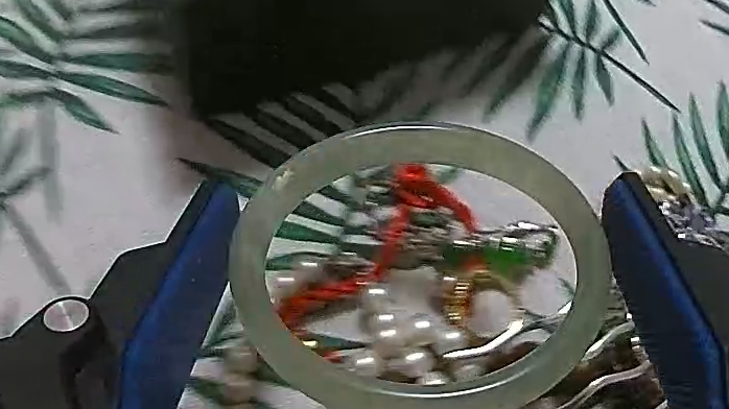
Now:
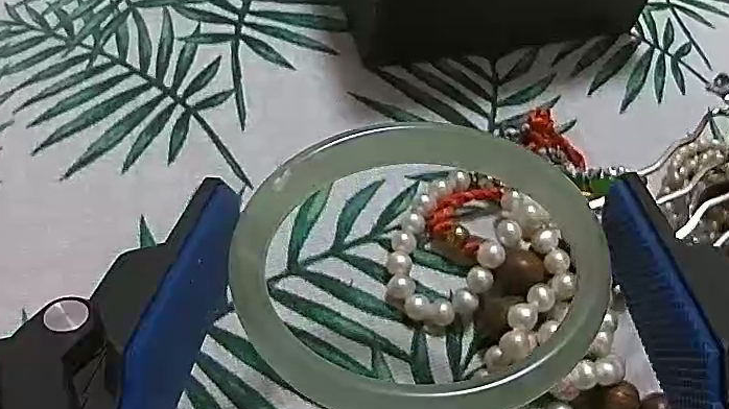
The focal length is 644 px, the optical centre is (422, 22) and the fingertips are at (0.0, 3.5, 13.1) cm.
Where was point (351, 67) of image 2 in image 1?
[180, 120]
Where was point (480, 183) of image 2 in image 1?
[340, 270]
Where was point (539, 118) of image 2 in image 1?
[410, 173]
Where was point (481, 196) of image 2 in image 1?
[337, 290]
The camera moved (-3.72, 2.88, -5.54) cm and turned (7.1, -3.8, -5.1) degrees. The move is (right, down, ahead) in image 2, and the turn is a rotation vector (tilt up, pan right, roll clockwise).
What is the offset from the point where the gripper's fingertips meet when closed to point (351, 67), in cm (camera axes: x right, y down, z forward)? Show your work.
Match in image 1: (180, 120)
Lens distortion: too large to triangulate
Depth by eye ≈ 23.6 cm
Right of the camera = (x − centre x) × depth ÷ focal length = (351 − 422) × 23.6 ÷ 644 = -2.6 cm
Down from the camera = (y − centre y) × depth ÷ focal length = (67 − 22) × 23.6 ÷ 644 = 1.6 cm
From the fingertips = (right, down, depth) − fingertips = (-2.6, 1.6, 23.6) − (0.0, 3.5, 13.1) = (-2.6, -1.9, 10.5) cm
If I closed now, would that point be between the fingertips? no
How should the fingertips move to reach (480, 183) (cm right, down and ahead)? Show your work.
Match in image 1: (340, 270)
Lens distortion: large, but it mostly cancels out here
Corrected for the turn = (340, 270) rotated by (-7.1, 3.8, 5.1) degrees = (353, 357)
Parallax in y = 357 − 183 = 174 px
Pixels from centre = 357 − 22 = 335 px
Depth = (focal length × move down − pixels from centre × move ahead) ÷ parallax = (644 × 2.88 − 335 × (-5.54)) ÷ 174 = (1854.72 − (-1855.9)) ÷ 174 = 3710.62 ÷ 174 = 21.3 cm
Right of the camera ≈ 2.0 cm
Down from the camera ≈ 5.5 cm
From the fingertips = (right, down, depth) − fingertips = (2.0, 5.5, 21.3) − (0.0, 3.5, 13.1) = (2.0, 2.0, 8.2) cm
If I closed now, would that point be between the fingertips? no
